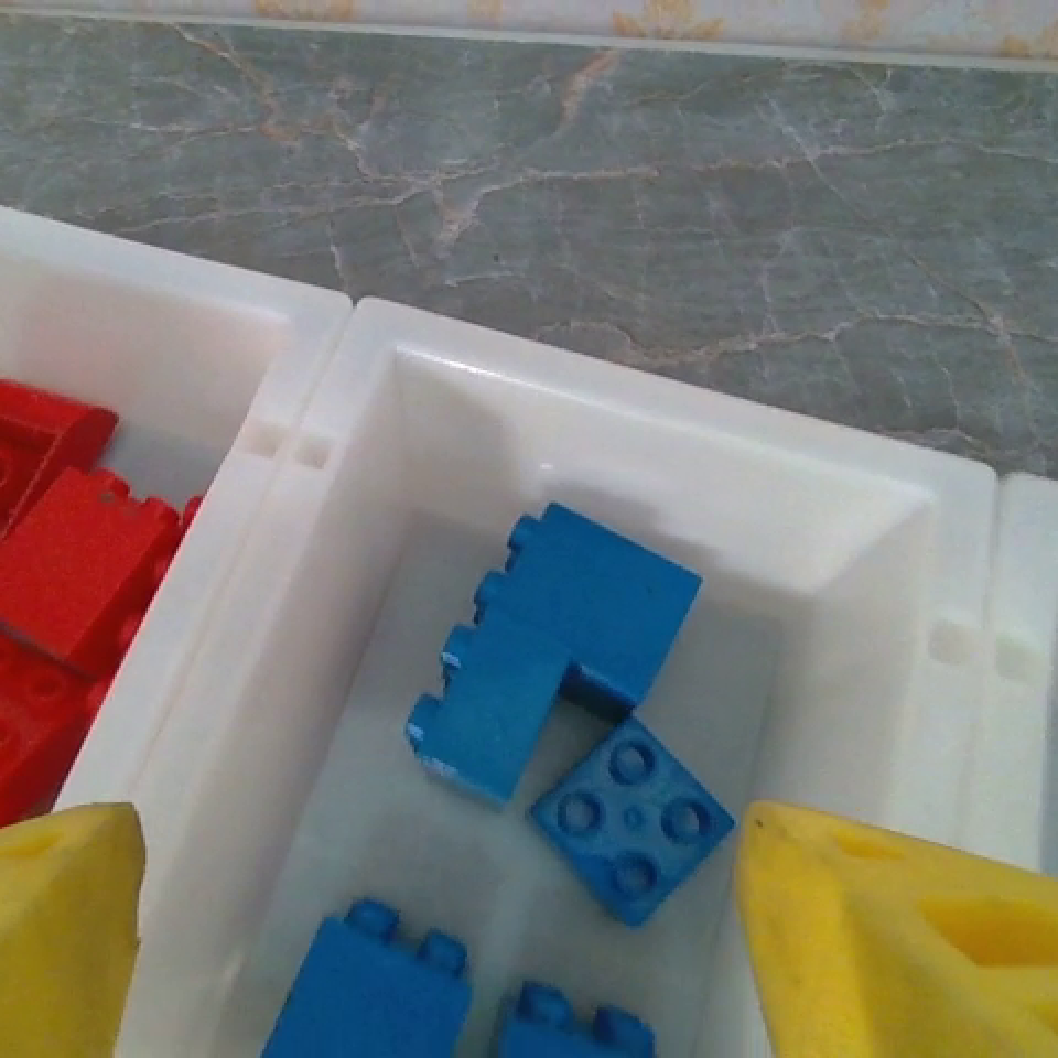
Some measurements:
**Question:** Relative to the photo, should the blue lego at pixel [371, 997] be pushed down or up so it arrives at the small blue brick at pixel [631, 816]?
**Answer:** Up

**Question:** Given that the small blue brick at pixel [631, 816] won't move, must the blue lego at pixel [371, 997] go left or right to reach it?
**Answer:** Right

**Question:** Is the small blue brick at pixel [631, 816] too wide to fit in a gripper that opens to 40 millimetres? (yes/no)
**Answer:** No

